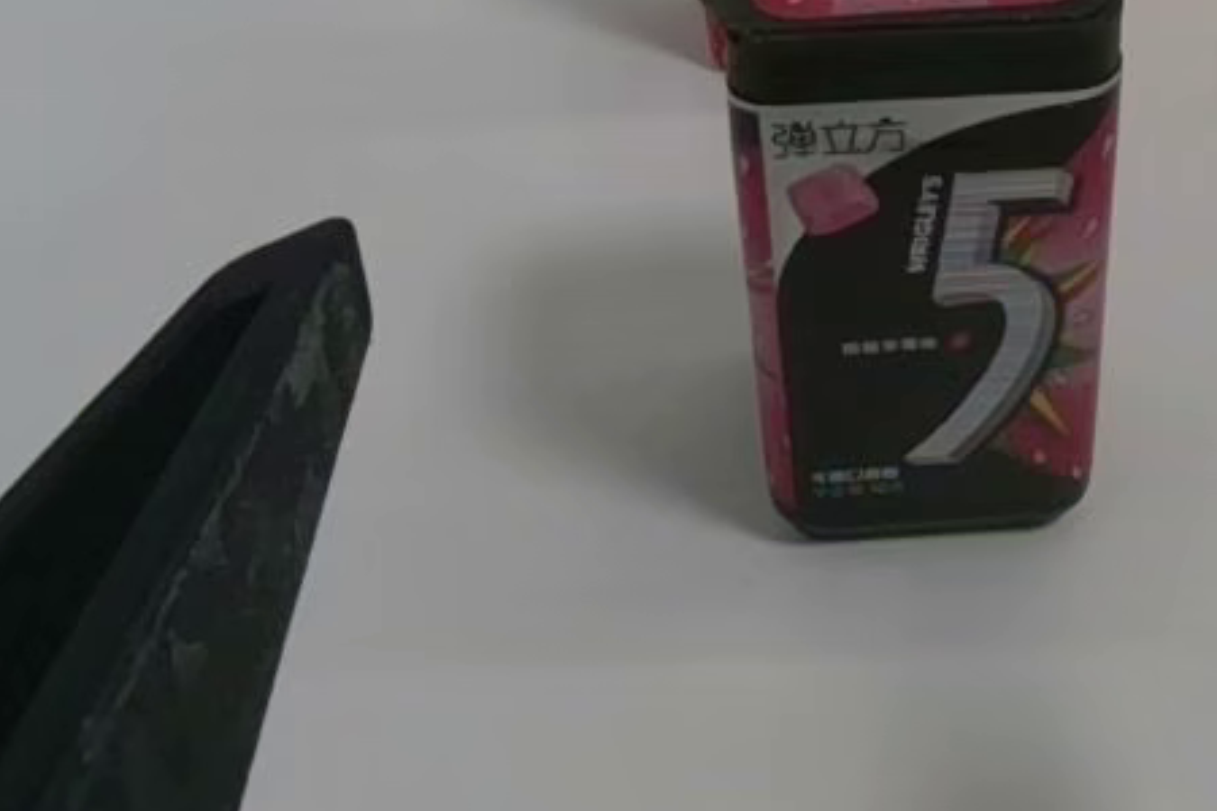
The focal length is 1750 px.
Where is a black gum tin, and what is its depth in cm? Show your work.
Location: (918, 193)
Opposite edges: (736, 185), (1112, 185)
Span in pixels = 1112 − 736 = 376 px
Actual span ≈ 3.9 cm
Depth = focal length × actual span ÷ span in pixels = 1750 × 3.9 ÷ 376 = 18.2 cm
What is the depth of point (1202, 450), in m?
0.231
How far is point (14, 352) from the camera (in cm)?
25.4
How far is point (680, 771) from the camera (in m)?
0.197
